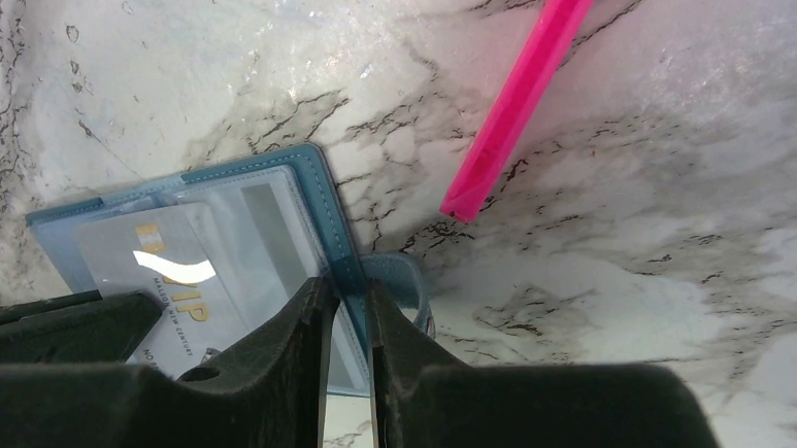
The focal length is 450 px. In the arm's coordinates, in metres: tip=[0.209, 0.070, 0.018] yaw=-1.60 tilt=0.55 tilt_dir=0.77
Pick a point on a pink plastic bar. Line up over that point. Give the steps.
Pink plastic bar: at (552, 50)
Spot straight below the gripper: (349, 284)
Error right in the image ~ 0.051 m
Error up in the image ~ 0.078 m
Image right, in the arm's axes = (cos(yaw), sin(yaw)) = (cos(-1.60), sin(-1.60)) = (-0.029, -1.000)
Image up, in the arm's axes = (-sin(yaw), cos(yaw)) = (1.000, -0.029)
Move = error right * image right + error up * image up = 0.051 * (-0.029, -1.000) + 0.078 * (1.000, -0.029) = (0.077, -0.053) m
New position = tip + move = (0.209, 0.070) + (0.077, -0.053) = (0.286, 0.017) m
Distance to move = sqrt(0.077**2 + (-0.053)**2) = 0.093 m
Lined up before the move (within 0.02 m)? 0.093 >= 0.02, so no
